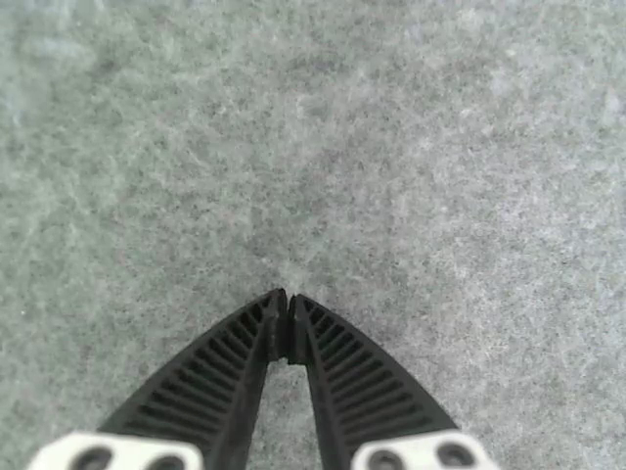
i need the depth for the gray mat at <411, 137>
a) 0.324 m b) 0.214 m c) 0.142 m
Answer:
c
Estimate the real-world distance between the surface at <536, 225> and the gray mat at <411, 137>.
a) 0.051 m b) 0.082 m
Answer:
a
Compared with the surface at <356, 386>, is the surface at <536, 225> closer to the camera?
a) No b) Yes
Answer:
a
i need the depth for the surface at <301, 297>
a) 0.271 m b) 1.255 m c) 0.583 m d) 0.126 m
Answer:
d
